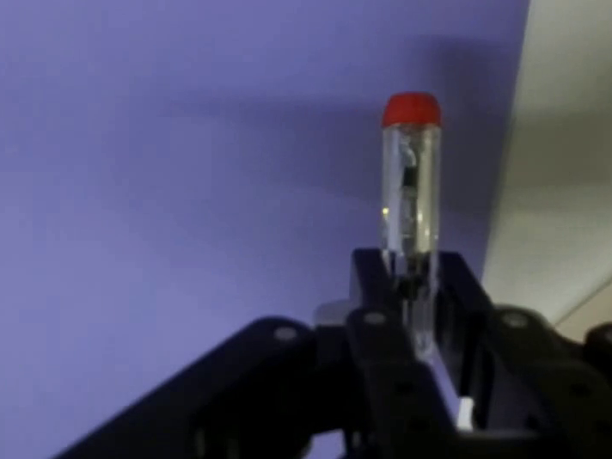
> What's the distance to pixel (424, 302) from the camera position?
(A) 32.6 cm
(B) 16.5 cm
(B) 16.5 cm
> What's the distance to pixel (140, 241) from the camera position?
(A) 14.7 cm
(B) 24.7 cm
(B) 24.7 cm
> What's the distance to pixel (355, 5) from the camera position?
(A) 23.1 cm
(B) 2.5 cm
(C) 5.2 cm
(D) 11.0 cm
(A) 23.1 cm
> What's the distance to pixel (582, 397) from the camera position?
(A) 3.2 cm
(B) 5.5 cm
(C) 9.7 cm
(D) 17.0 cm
(C) 9.7 cm
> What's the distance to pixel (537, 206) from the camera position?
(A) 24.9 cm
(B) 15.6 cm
(A) 24.9 cm
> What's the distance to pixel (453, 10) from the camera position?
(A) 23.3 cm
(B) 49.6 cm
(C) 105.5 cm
(A) 23.3 cm
